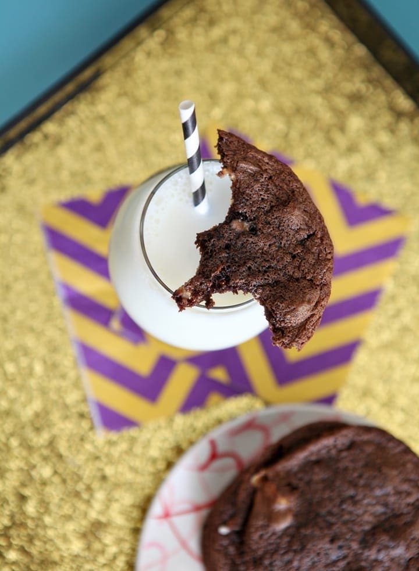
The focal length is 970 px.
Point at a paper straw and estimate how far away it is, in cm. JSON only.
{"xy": [194, 154], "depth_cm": 41.5}
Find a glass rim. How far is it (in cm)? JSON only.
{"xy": [145, 252], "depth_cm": 43.6}
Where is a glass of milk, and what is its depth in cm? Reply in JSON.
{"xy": [175, 261], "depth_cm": 44.2}
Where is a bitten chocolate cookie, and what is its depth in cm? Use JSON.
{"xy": [265, 246], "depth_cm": 42.2}
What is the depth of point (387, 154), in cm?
60.2
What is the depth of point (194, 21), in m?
0.60
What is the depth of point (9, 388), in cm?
55.2
